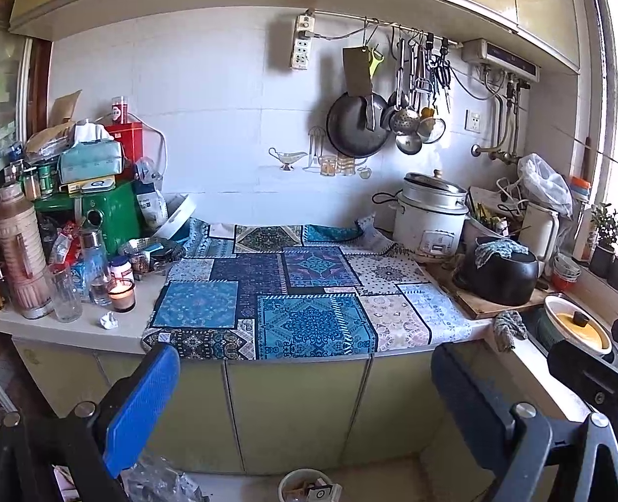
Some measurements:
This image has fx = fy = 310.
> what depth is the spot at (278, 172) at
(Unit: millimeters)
The camera is 989 mm from the spot at (278, 172).
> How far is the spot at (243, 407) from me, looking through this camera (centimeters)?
67.4 cm or so.
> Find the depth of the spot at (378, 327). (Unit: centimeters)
The spot at (378, 327) sits about 64.3 cm away.
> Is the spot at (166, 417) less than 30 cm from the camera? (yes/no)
No
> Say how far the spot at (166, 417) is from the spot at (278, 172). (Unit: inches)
About 32.6 in.
